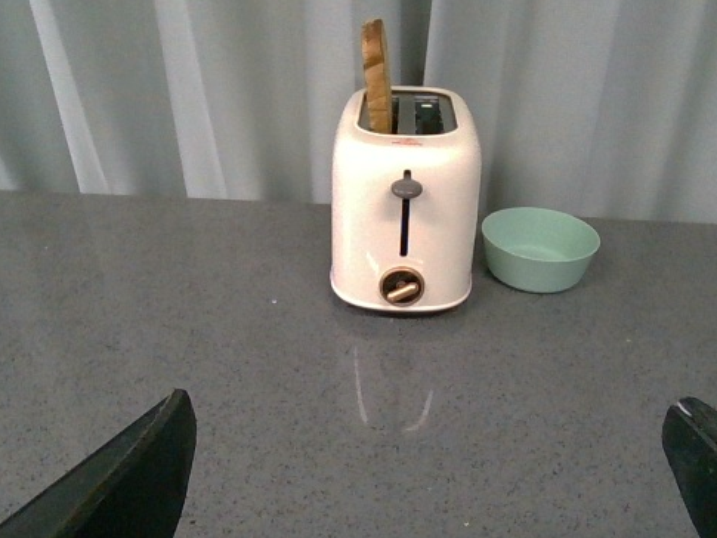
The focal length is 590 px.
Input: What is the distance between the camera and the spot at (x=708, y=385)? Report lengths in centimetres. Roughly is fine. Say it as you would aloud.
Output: Forty-seven centimetres.
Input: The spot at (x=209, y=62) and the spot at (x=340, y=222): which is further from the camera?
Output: The spot at (x=209, y=62).
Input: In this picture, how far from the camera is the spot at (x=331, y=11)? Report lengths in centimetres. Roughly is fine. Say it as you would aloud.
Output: Sixty-four centimetres.
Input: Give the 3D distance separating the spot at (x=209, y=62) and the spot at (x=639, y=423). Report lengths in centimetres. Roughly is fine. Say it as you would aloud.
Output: Fifty-seven centimetres.
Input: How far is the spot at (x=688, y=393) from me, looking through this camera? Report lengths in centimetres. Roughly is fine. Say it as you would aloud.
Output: Forty-six centimetres.
